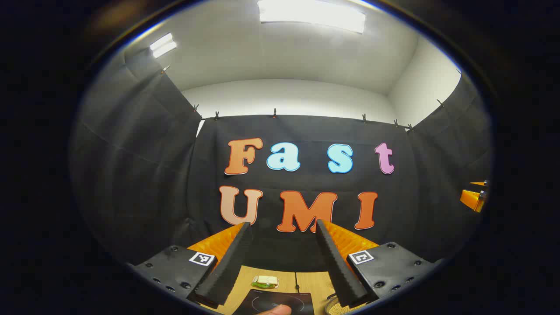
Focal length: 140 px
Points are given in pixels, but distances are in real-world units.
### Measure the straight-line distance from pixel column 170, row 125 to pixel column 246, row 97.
The distance is about 168.3 centimeters.

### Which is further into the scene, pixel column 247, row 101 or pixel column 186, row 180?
Pixel column 247, row 101, it's more distant.

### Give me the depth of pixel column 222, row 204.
Estimated at 79.6 centimeters.

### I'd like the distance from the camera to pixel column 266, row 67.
It's about 190.1 centimeters away.

